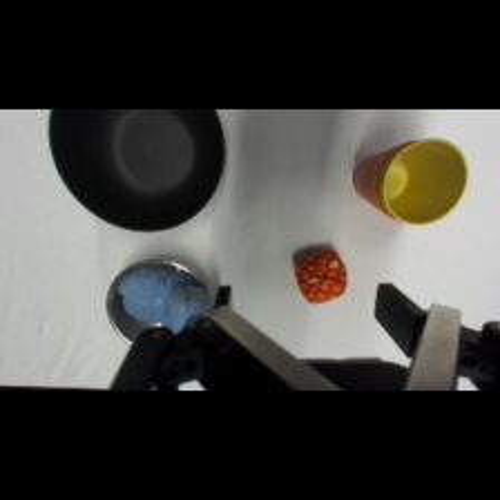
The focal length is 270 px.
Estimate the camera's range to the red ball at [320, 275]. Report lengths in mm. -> about 324 millimeters
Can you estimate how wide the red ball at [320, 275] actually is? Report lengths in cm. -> about 6.3 centimeters
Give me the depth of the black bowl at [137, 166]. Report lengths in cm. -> about 33.3 centimeters
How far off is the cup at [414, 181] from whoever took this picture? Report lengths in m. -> about 0.314 meters
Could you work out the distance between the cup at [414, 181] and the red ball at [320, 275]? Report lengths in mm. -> about 153 millimeters
